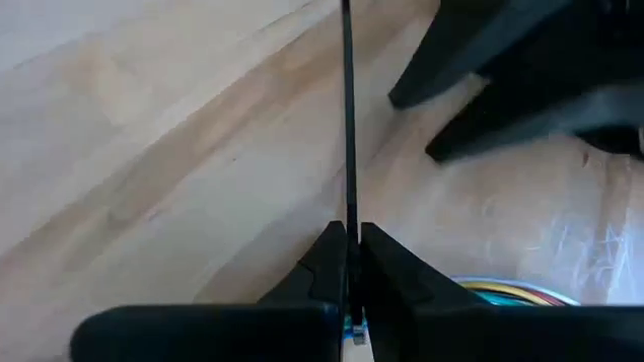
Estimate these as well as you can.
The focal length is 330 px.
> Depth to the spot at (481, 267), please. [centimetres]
Depth: 12.8 cm.
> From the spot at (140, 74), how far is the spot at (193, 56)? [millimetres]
Just about 20 mm.
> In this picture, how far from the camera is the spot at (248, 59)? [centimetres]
Roughly 12.8 cm.
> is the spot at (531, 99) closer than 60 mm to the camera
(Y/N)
N
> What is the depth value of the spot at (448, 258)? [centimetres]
It's 12.5 cm away.
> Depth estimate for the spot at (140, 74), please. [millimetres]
I'd estimate 112 mm.
